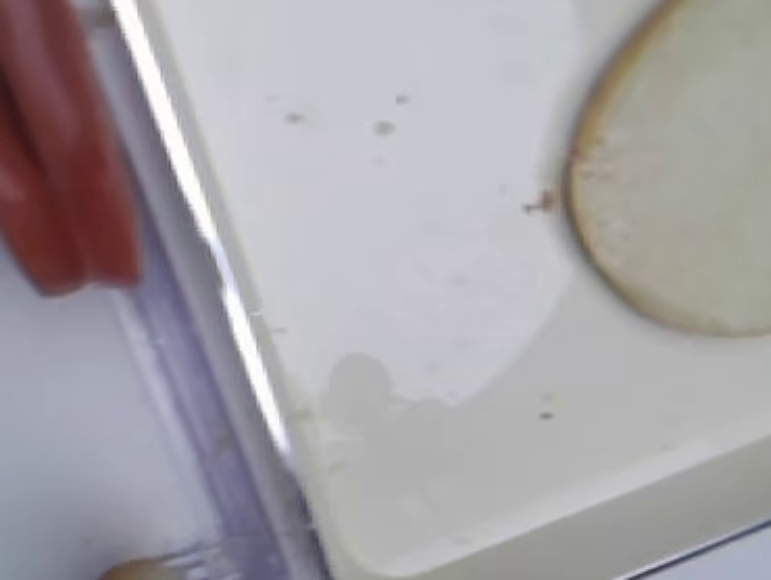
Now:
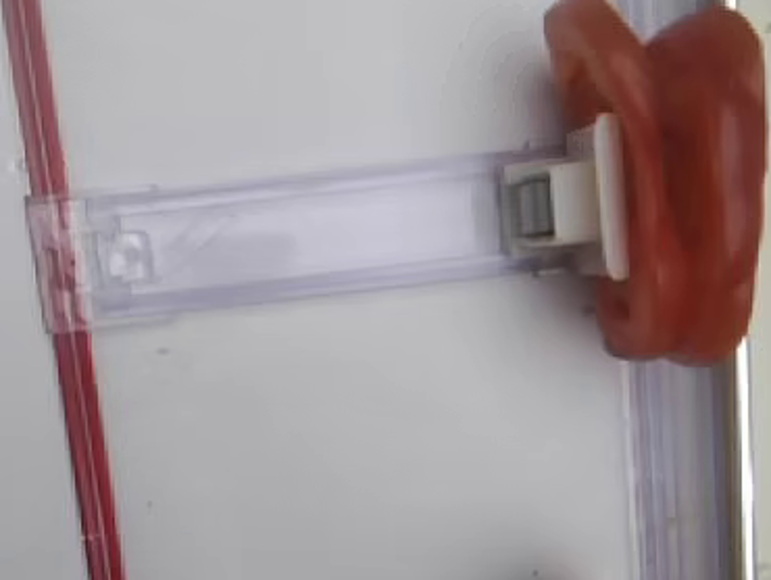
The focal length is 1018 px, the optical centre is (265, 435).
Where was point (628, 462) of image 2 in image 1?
[152, 386]
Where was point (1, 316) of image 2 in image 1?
out of view
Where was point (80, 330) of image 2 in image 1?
out of view
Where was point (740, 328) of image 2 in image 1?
[129, 235]
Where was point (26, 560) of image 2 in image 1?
out of view
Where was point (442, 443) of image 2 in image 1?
out of view
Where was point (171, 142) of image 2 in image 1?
out of view
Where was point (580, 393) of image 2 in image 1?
[67, 321]
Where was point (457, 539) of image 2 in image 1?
out of view
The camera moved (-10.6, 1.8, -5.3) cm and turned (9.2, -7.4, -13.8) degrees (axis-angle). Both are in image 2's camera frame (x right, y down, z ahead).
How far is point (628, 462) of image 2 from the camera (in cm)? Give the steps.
Match in image 1: (152, 386)
Lens distortion: small
With the camera's turn undone = (152, 386) rotated by (-9.2, 7.4, 13.8) degrees = (278, 539)
Shift in x = 278 − 628 = -350 px
Pixels from centre = 278 − 265 = 13 px
Depth = (focal length × move right − pixels from centre × move ahead) / shift = (1018 × (-10.6) − 13 × (-5.3)) / (-350) = (-10790.8 − (-68.9)) / (-350) = -10721.9 / (-350) = 30.6 cm
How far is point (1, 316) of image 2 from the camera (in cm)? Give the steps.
Match in image 1: out of view, so can't triangulate
Estimated depth ≈ 29.4 cm
